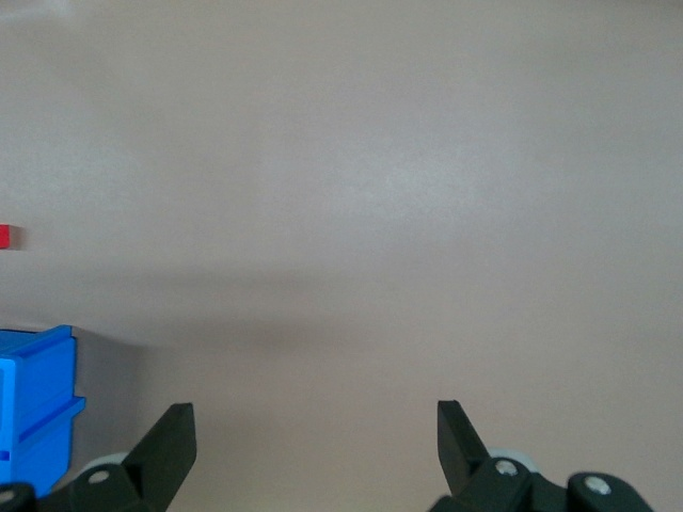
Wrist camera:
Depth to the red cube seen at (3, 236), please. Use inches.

Roughly 24.7in

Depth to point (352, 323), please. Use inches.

Roughly 25.5in

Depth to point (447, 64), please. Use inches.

Roughly 23.9in

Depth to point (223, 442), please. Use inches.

Roughly 26.3in

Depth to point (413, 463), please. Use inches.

Roughly 26.4in

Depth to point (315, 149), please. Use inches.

Roughly 24.4in

